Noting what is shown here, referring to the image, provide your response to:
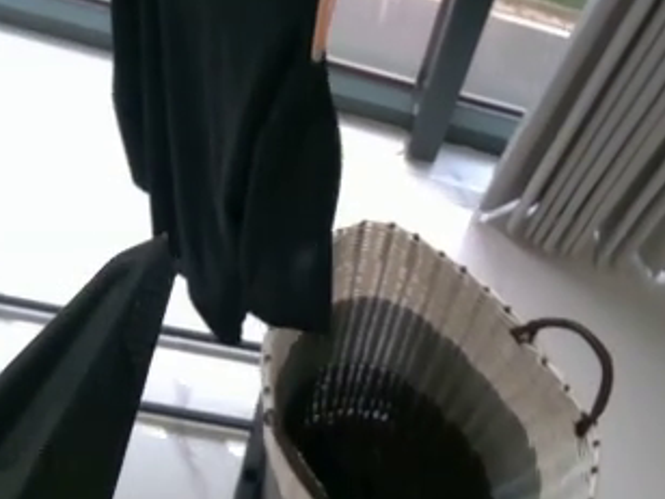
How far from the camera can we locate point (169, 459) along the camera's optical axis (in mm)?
1086

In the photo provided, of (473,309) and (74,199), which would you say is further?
(74,199)

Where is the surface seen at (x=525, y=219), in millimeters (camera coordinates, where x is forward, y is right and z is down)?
(1384, 389, -61)

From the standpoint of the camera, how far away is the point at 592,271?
1.389 metres

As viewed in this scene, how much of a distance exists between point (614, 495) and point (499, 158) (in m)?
0.652

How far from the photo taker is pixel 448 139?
1.480 meters

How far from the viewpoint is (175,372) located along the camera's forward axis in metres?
1.158

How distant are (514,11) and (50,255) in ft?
3.175

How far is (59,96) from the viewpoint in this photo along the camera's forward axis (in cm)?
143.7

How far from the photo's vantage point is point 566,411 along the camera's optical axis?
783 mm

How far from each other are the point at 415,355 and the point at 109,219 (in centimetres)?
63.2

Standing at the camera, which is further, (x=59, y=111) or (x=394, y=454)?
(x=59, y=111)

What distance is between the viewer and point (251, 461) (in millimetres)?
1084

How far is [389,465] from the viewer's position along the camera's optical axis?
1.059 metres

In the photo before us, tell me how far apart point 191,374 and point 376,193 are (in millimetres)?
524

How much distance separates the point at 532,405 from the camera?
85.1cm

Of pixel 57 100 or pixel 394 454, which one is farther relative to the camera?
pixel 57 100

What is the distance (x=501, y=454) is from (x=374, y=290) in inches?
11.30

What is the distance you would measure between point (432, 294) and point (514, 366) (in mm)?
141

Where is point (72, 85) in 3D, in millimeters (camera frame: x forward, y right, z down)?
(1455, -521, -330)

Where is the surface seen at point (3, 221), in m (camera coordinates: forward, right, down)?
(1.265, -0.575, -0.048)
